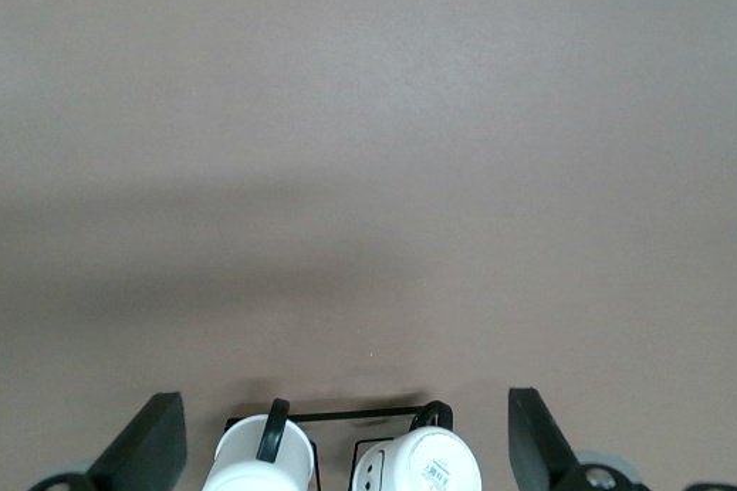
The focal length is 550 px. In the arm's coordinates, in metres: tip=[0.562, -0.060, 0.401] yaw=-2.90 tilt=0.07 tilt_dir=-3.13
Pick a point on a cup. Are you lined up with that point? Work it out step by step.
Cup: at (416, 481)
Where the gripper would land: (342, 205)
Offset right in the picture ≈ 0.057 m
Offset up in the picture ≈ -0.216 m
Picture right, in the arm's axes = (cos(yaw), sin(yaw)) = (cos(-2.90), sin(-2.90)) = (-0.971, -0.239)
Picture up, in the arm's axes = (-sin(yaw), cos(yaw)) = (0.239, -0.971)
Move = offset right × picture right + offset up × picture up = 0.057 × (-0.971, -0.239) + (-0.216) × (0.239, -0.971) = (-0.107, 0.196) m
New position = tip + move = (0.562, -0.060) + (-0.107, 0.196) = (0.455, 0.136) m
Length of the move = √((-0.107)² + 0.196²) = 0.223 m
Lined up (within 0.02 m)? 0.223 ≥ 0.02, so no
